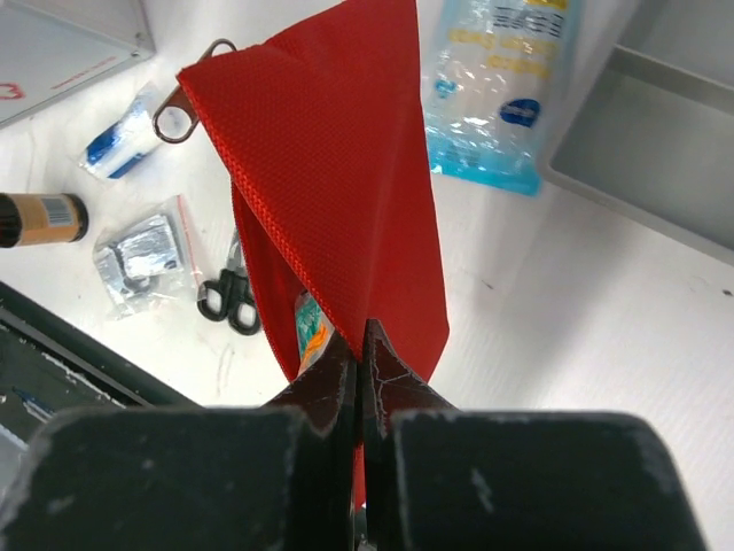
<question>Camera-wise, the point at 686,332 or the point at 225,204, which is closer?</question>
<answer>the point at 686,332</answer>
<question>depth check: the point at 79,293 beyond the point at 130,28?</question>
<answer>yes</answer>
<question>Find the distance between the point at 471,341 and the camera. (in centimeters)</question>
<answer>around 30.5 centimeters</answer>
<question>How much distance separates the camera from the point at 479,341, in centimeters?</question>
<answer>around 30.3 centimeters</answer>
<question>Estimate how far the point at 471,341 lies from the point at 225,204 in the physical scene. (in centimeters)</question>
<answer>around 21.5 centimeters</answer>
